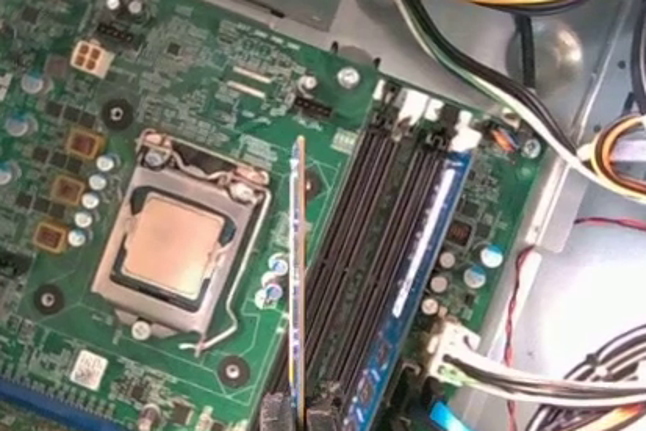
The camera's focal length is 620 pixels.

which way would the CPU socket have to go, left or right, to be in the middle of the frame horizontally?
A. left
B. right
B. right
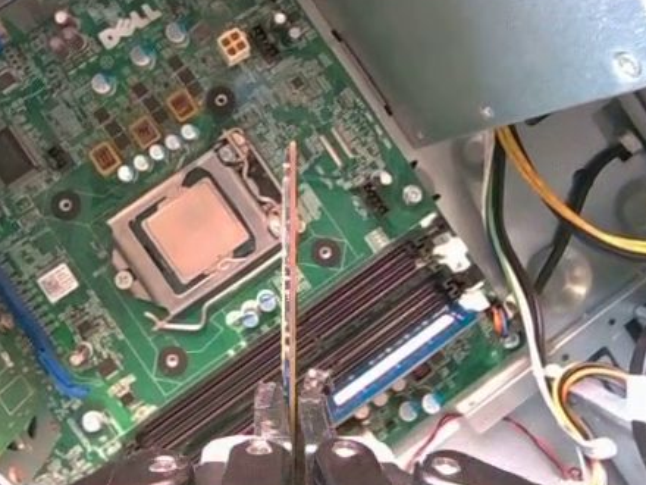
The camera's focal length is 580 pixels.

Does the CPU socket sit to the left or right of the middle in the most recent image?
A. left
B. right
A. left
